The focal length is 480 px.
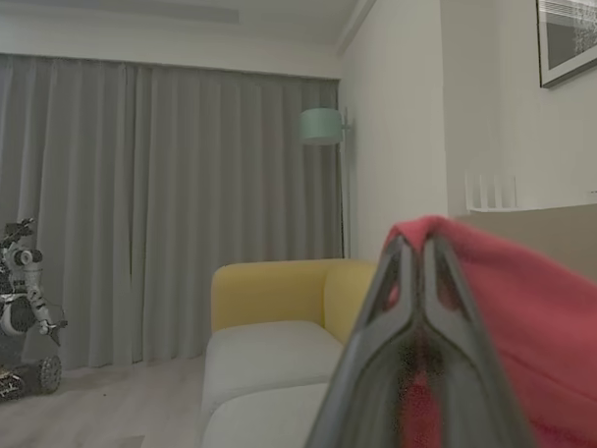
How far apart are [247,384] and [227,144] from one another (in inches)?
97.12

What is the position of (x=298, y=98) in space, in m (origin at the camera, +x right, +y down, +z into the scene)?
(0.004, -1.005, 3.918)

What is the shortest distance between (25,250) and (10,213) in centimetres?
54.4

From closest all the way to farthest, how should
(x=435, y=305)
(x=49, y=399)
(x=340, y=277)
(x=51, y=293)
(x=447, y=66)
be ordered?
(x=435, y=305), (x=447, y=66), (x=340, y=277), (x=49, y=399), (x=51, y=293)

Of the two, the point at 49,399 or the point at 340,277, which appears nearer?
the point at 340,277

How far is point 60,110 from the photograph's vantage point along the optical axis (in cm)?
367.1

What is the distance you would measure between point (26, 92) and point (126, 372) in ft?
6.549

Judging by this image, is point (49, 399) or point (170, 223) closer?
point (49, 399)

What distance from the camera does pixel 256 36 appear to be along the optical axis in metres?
3.830

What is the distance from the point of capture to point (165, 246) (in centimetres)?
370.1

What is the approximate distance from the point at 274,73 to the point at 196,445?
2725mm

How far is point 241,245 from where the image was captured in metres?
3.775

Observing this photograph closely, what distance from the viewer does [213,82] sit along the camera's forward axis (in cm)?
382.9

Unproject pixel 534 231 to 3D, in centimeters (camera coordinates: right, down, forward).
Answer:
(69.9, 2.4, 132.6)

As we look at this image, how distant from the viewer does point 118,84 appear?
373.1cm

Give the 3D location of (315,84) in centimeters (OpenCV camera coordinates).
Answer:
(14.4, -114.4, 395.4)

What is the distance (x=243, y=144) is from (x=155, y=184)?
67.1cm

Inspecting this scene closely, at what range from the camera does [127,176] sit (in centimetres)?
369.9

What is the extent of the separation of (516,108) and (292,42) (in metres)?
2.433

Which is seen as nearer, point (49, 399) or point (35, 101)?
point (49, 399)

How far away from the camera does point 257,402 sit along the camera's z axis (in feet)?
4.636

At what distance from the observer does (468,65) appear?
1.945 m

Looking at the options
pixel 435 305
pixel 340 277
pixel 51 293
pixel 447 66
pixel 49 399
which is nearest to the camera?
pixel 435 305
